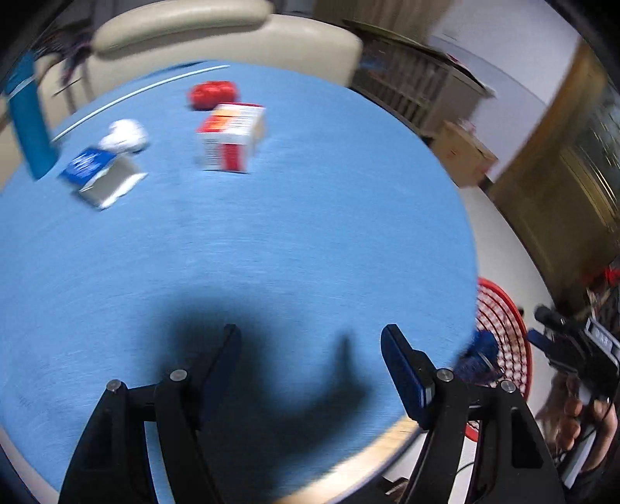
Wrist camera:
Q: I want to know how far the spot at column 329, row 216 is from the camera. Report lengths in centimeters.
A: 21.0
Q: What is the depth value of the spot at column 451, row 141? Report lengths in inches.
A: 57.2
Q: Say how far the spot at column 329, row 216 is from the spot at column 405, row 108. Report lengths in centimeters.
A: 194.2
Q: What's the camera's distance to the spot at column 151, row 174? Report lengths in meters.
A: 0.195
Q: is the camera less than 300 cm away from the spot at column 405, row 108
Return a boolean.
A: True
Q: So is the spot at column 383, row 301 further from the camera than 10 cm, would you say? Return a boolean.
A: True
